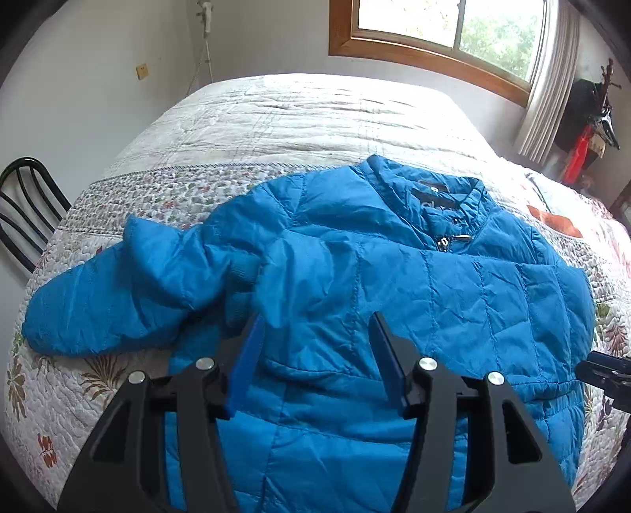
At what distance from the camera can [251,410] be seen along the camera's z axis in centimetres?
14.4

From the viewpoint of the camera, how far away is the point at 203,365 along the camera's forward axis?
73 millimetres

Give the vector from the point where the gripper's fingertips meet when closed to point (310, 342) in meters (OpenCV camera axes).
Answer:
(-0.004, 0.025, 0.039)

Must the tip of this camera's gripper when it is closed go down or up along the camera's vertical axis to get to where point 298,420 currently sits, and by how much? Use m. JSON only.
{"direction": "down", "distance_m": 0.077}

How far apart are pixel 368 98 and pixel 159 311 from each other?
2.116 feet

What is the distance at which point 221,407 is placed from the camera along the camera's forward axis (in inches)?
2.37

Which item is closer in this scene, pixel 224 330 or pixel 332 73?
pixel 224 330

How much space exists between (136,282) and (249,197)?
149 mm

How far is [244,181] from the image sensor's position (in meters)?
0.317

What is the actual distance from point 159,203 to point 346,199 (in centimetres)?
27.1

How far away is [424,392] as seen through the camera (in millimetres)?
65

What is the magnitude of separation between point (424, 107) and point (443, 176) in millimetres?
389

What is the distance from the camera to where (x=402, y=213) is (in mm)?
250

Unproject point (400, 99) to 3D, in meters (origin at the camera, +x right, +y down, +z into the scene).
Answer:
(0.235, -0.449, 0.546)

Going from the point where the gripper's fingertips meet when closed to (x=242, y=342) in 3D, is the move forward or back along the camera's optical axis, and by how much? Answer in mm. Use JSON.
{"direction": "back", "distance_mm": 39}

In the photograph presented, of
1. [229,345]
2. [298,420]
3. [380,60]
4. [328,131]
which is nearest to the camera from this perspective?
[229,345]

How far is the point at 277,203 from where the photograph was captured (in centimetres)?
25.0

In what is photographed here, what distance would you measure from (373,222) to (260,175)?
0.178 metres

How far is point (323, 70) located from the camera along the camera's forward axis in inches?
46.81

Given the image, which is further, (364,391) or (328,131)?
(328,131)

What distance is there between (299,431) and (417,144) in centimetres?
46.1

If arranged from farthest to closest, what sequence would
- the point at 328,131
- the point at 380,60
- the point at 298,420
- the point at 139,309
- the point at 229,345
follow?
the point at 380,60
the point at 328,131
the point at 139,309
the point at 298,420
the point at 229,345

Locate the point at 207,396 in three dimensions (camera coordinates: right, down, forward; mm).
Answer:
(-35, 44, 62)

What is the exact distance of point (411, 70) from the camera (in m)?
1.080

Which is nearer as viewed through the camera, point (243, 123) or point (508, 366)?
point (508, 366)

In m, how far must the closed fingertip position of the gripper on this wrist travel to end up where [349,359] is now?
0.055

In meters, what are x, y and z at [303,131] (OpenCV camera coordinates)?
(-0.025, -0.235, 0.405)
